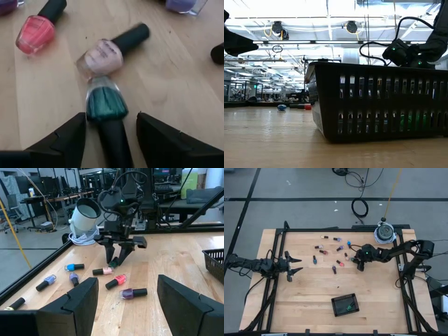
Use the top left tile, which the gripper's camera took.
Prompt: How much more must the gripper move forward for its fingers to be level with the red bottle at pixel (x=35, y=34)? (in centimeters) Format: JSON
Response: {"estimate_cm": 1.0}

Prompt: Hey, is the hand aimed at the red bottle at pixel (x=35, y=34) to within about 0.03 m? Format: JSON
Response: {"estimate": false}

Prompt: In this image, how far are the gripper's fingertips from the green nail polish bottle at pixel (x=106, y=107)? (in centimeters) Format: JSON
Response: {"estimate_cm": 3.2}

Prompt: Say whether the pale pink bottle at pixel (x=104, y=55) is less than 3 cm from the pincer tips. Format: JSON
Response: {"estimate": false}

